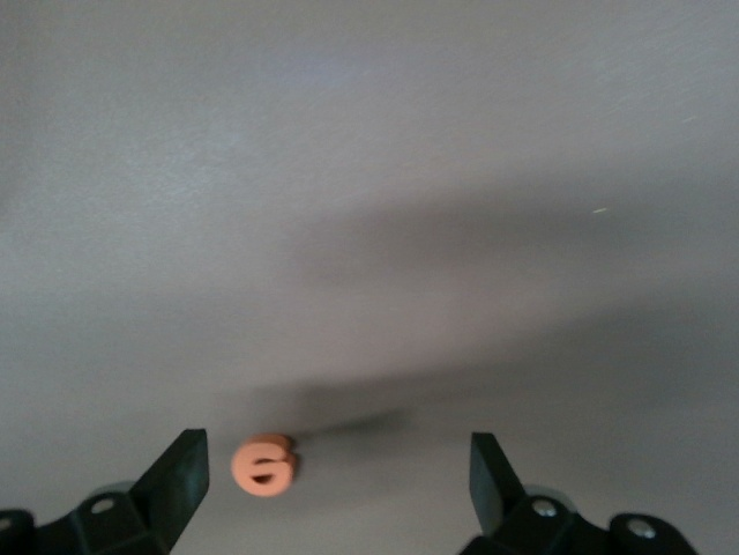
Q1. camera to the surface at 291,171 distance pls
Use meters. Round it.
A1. 0.17 m

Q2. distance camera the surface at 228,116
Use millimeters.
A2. 169 mm

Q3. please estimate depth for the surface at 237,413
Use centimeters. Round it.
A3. 19 cm

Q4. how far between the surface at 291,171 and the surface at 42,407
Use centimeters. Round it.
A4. 15 cm

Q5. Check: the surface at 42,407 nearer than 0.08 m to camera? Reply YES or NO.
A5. NO

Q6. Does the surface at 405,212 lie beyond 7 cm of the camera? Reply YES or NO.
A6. YES

